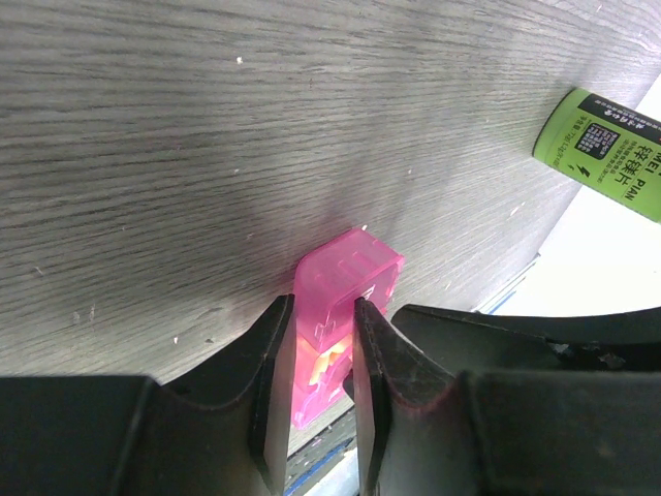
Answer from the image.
**Question:** Which one is farther, camera-wise: the pill box @ (349, 271) or the green cylindrical bottle @ (651, 164)?
**Answer:** The green cylindrical bottle.

**Question:** How much is the distance from the green cylindrical bottle @ (651, 164) to the pill box @ (349, 271) (m)?
**Answer:** Approximately 0.202 m.

**Question:** Estimate depth: the point at (469, 45). Use m.
**Answer:** Approximately 0.150 m.

**Question:** What is the true 3D distance from the point at (135, 149) to the point at (485, 35) (m)?
**Answer:** Approximately 0.128 m.

**Question:** I'm trying to figure out if the point at (485, 35) or the point at (135, 149) is closer to the camera. Which?
**Answer:** The point at (135, 149).

**Question:** Say how far the point at (64, 278) is from the point at (537, 146). Use m.
**Answer:** Approximately 0.278 m.

**Question:** whats closer to the camera the point at (64, 278) or the point at (537, 146)
**Answer:** The point at (64, 278).

